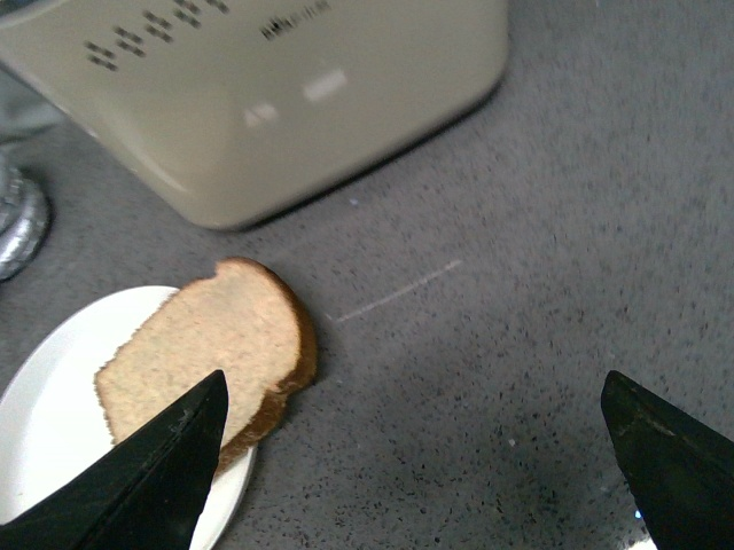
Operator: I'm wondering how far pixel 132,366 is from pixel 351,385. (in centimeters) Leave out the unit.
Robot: 13.4
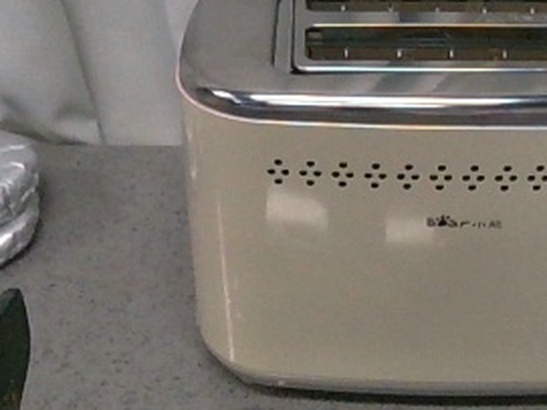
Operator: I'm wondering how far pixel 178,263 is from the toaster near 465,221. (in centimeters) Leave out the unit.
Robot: 22.3
